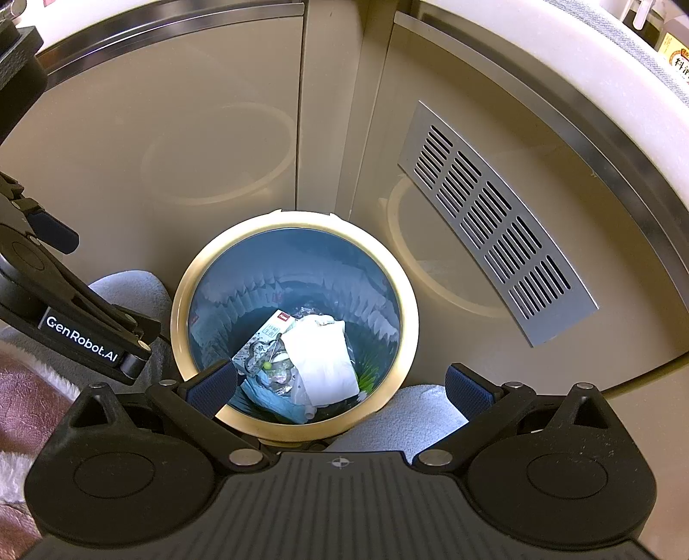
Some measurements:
1. What distance is the beige cabinet seen at <172, 129> from the camera at? Tell me briefly.
From the viewpoint of this photo, the beige cabinet seen at <172, 129> is 0.223 m away.
2. Checking: how far is the grey vent seen at <491, 220> from my camera right now? Tell me briefly.
The grey vent seen at <491, 220> lies at roughly 0.240 m from the camera.
3. So which is further, pixel <172, 94> or pixel <261, 181>? Tell me briefly.
Measured from the camera, the farther of pixel <172, 94> and pixel <261, 181> is pixel <261, 181>.
4. Which has the larger depth value, pixel <192, 172> or pixel <378, 122>? Tell me briefly.
For pixel <192, 172> versus pixel <378, 122>, the deeper object is pixel <378, 122>.
5. What's the distance between the grey vent seen at <491, 220> and pixel <378, 122>? Tell me briefly.
The grey vent seen at <491, 220> and pixel <378, 122> are 0.169 m apart.
6. From this vantage point, how far off is pixel <294, 208>? Tell me briefly.
The range from the camera to pixel <294, 208> is 0.404 m.
7. Along the viewing direction, how far away is pixel <601, 371>? Tell me briefly.
The range from the camera to pixel <601, 371> is 0.175 m.
8. Camera-to-pixel <124, 161> range? Tell me briefly.
Measured from the camera, pixel <124, 161> is 0.217 m away.
